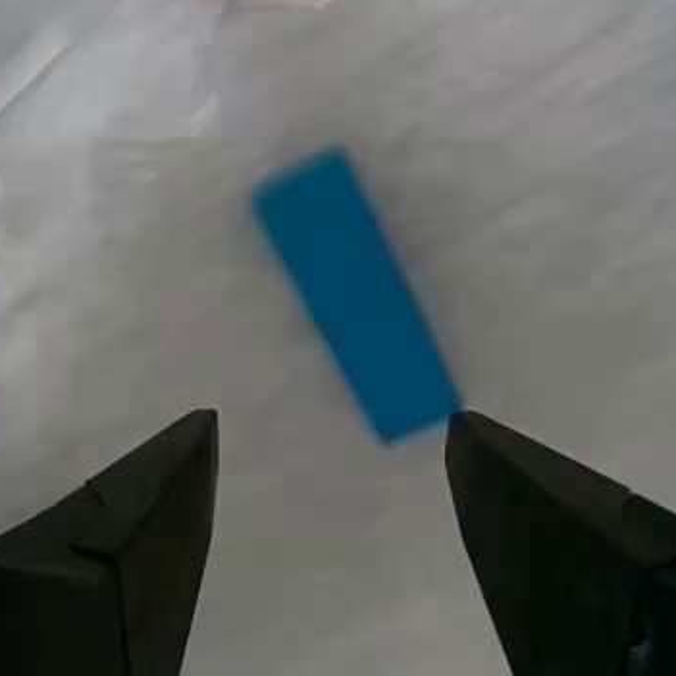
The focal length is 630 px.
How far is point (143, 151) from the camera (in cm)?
15.3
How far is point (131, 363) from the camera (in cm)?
17.5
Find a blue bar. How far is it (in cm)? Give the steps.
Position in the image: (353, 297)
Edge pixels: (314, 321), (403, 276)
Size in pixels = √((403 − 314)² + (321 − 276)²) = 100 px
True size ≈ 2.4 cm
Depth = focal length × true size ÷ size in pixels = 630 × 2.4 ÷ 100 = 15.1 cm
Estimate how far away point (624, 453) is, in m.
0.185
